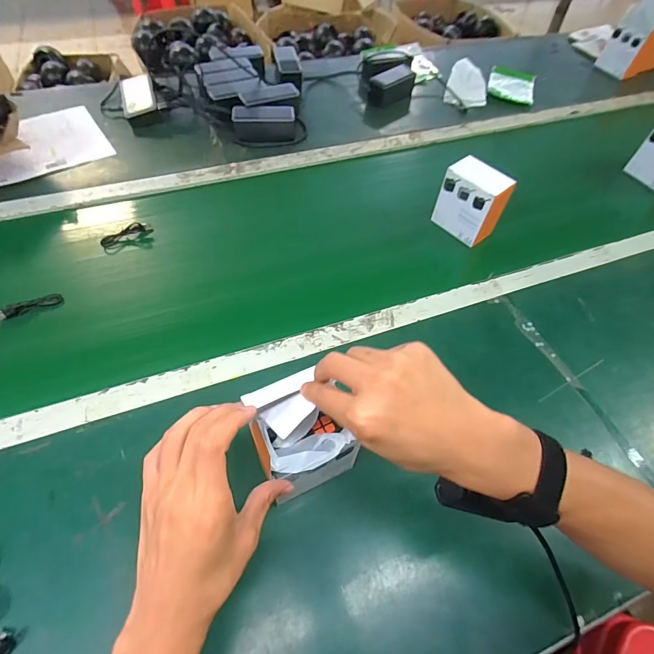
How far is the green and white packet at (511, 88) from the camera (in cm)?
111.4
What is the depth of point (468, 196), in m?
0.68
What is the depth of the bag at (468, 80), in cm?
108.8
